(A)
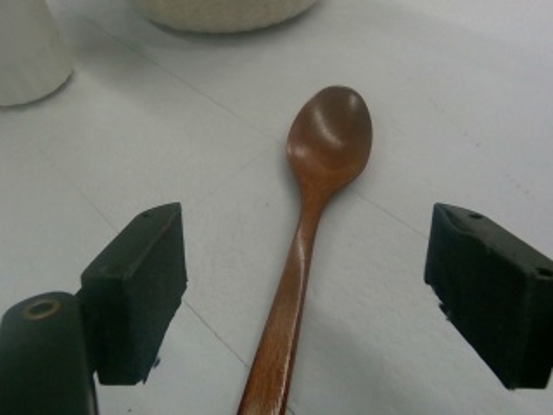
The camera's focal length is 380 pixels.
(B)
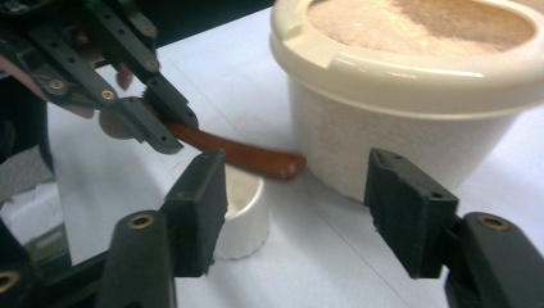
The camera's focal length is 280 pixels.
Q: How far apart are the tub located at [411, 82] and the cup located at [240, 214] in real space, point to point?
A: 12.5 cm
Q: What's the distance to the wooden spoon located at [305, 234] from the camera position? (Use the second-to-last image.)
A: 16.2 cm
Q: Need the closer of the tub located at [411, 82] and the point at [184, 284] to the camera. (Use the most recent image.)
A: the tub located at [411, 82]
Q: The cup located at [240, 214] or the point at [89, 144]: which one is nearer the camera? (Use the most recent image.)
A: the cup located at [240, 214]
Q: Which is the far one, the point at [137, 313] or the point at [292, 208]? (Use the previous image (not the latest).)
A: the point at [292, 208]
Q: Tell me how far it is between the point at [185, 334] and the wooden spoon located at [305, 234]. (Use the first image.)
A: 6.3 cm
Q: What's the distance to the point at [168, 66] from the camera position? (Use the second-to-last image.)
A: 24.8 cm
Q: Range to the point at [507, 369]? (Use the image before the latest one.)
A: 7.1 cm
